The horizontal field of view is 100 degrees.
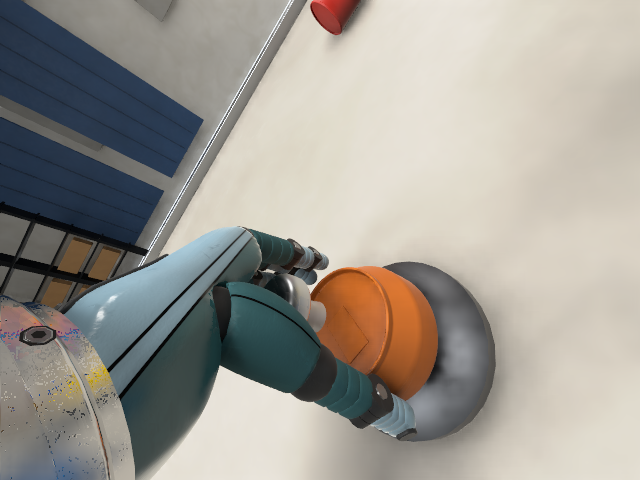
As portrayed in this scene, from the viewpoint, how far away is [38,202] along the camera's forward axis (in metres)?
5.046

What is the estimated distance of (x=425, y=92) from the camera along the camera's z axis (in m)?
0.243

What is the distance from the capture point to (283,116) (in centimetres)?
49.6

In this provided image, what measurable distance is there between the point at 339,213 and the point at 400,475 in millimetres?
197

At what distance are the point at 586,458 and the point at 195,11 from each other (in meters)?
6.667

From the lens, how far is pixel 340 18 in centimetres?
41.7

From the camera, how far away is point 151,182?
5.777 m

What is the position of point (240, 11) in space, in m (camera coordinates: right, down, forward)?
(-1.483, -4.262, 5.045)

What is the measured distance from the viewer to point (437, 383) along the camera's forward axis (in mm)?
133

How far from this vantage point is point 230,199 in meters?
0.539

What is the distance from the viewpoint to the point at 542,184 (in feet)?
0.485

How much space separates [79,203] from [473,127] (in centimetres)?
706.6

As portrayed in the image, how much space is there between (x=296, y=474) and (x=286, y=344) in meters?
0.176

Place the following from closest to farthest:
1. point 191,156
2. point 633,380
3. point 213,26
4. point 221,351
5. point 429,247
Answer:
point 221,351
point 633,380
point 429,247
point 213,26
point 191,156

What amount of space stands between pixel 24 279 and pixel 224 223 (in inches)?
313.79

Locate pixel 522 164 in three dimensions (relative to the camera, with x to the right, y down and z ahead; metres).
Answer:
(0.119, -0.044, 0.159)

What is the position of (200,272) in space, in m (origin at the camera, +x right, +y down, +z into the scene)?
(-0.034, 0.009, 0.078)

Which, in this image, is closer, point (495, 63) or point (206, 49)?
point (495, 63)

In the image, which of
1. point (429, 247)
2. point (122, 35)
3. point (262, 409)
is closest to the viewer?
point (429, 247)

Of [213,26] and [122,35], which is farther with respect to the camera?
[213,26]

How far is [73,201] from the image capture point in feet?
17.244

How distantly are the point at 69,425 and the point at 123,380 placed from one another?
0.012m
